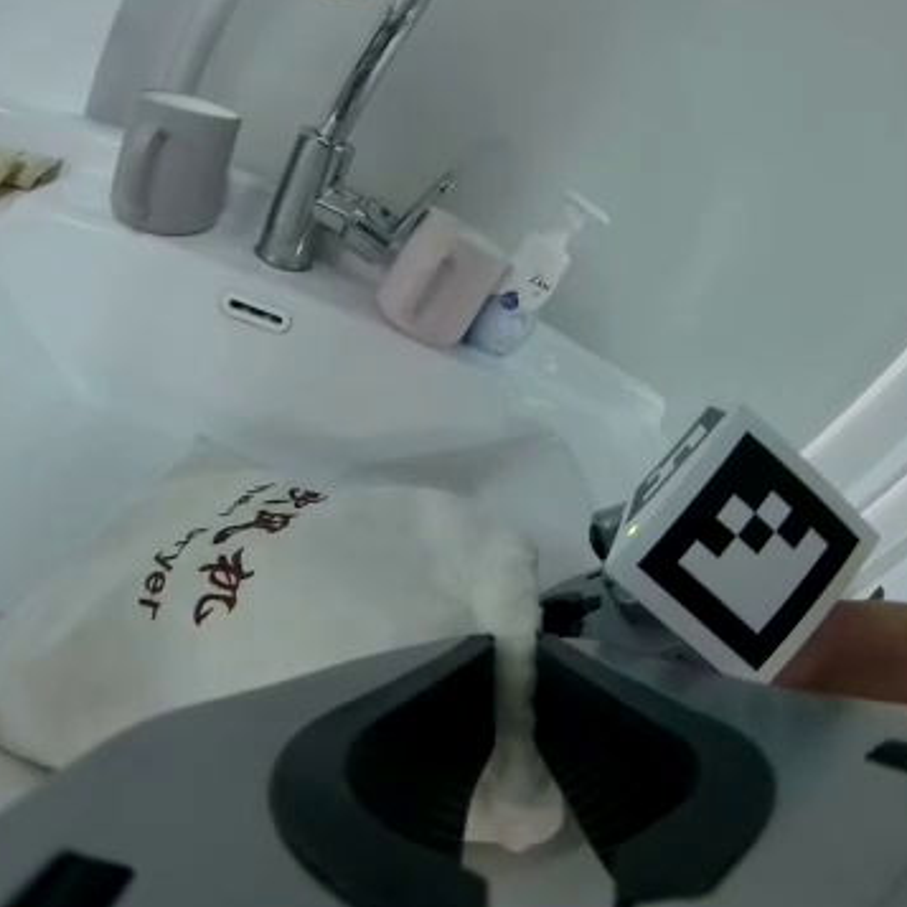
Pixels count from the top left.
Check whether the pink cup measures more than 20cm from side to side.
No.
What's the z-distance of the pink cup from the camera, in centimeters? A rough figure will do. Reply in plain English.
From the lens, the pink cup is about 27cm away.
